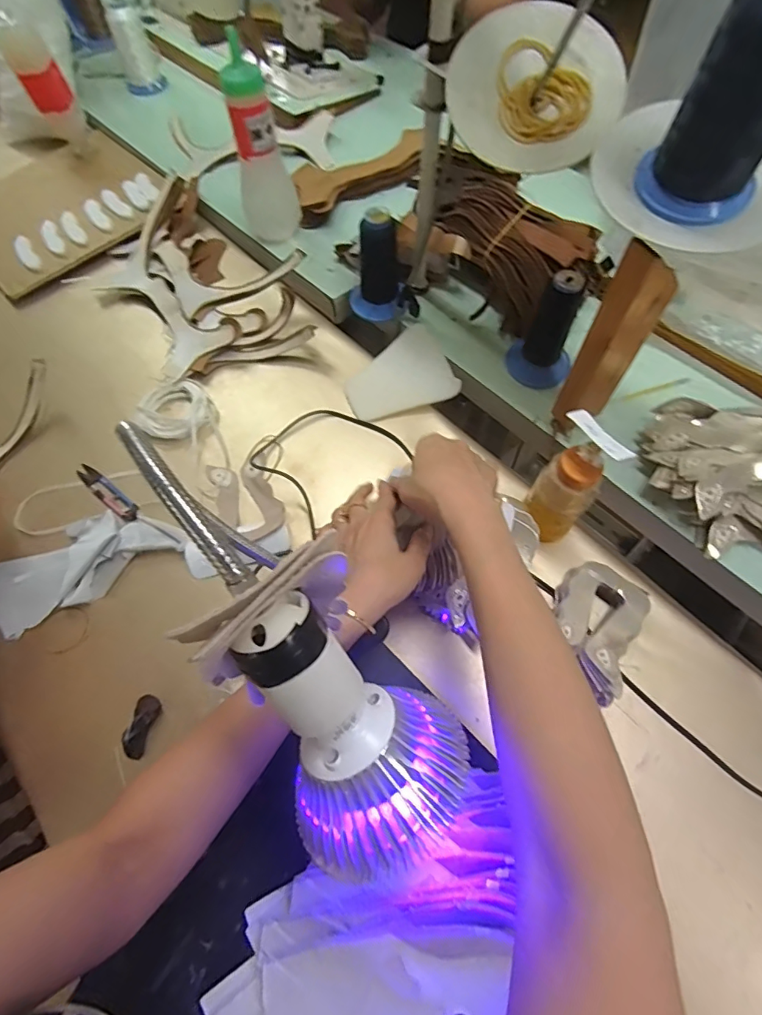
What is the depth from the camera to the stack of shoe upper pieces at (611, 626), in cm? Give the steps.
Opposite edges: (603, 564), (603, 708)
Actual span across the view ≈ 12.4 cm
Apparent span = 708 - 564 = 144 px
Focal length ≈ 480 px
Depth = focal length · actual span / apparent span = 480 · 12.4 / 144 = 41.3 cm
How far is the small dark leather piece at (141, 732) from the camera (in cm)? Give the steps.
Opposite edges: (154, 695), (127, 758)
Actual span across the view ≈ 5.9 cm
Apparent span = √((154 - 127)² + (758 - 695)²) = 69 px
Depth = focal length · actual span / apparent span = 480 · 5.9 / 69 = 41.0 cm
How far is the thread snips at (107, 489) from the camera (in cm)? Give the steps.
Opposite edges: (80, 467), (136, 519)
Actual span across the view ≈ 8.3 cm
Apparent span = √((136 - 80)² + (519 - 467)²) = 76 px
Depth = focal length · actual span / apparent span = 480 · 8.3 / 76 = 52.4 cm
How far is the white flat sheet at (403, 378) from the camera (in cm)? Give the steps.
Opposite edges: (351, 412), (443, 354)
Actual span across the view ≈ 12.4 cm
Apparent span = √((443 - 351)² + (412 - 354)²) = 109 px
Depth = focal length · actual span / apparent span = 480 · 12.4 / 109 = 54.6 cm
